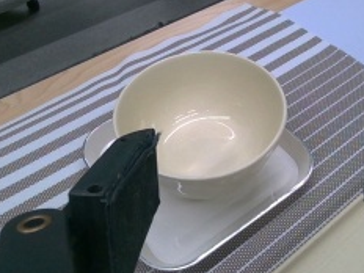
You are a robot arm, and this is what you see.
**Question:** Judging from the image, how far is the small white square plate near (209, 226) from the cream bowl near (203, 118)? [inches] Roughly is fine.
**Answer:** 4 in

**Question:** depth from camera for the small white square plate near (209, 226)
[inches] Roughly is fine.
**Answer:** 10 in

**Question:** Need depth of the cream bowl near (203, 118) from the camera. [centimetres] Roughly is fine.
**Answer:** 30 cm

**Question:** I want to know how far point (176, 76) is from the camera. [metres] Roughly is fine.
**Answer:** 0.28 m

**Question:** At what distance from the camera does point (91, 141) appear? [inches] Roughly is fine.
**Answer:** 12 in

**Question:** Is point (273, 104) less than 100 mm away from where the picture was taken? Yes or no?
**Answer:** No

